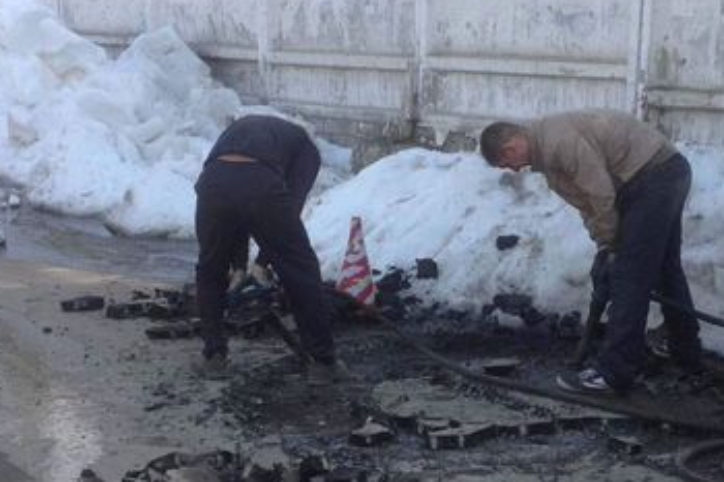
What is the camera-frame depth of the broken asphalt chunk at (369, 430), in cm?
613.7
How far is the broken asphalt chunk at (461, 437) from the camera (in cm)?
616.0
